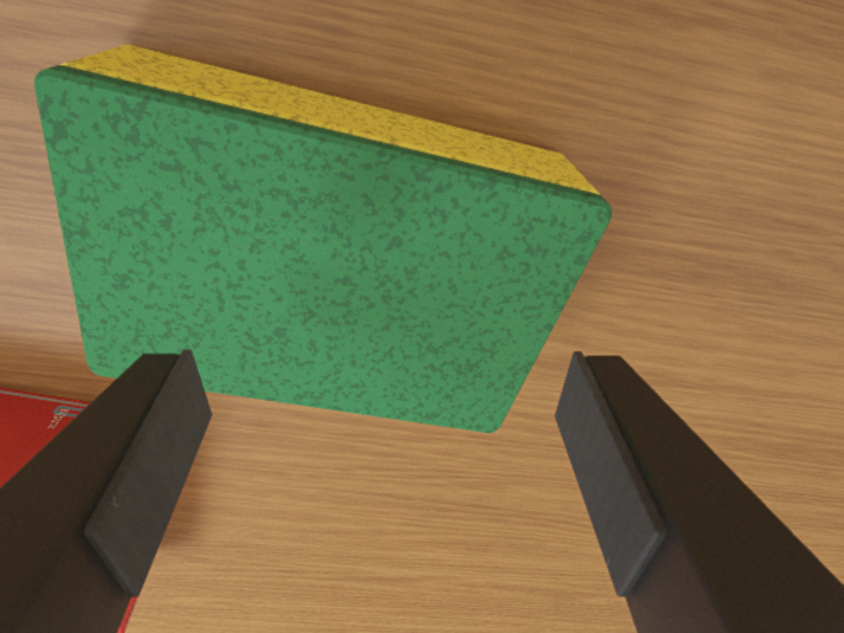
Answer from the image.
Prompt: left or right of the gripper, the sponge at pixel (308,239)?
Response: Looks like left.

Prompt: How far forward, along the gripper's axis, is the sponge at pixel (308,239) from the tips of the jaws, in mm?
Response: It's 33mm.

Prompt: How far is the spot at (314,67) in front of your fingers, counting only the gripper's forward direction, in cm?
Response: 6.7cm or so.

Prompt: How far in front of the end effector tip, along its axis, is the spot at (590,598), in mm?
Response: Approx. 69mm.

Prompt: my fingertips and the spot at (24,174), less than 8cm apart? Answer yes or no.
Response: No

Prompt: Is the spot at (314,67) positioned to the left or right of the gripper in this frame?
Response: Pretty sure it's left.

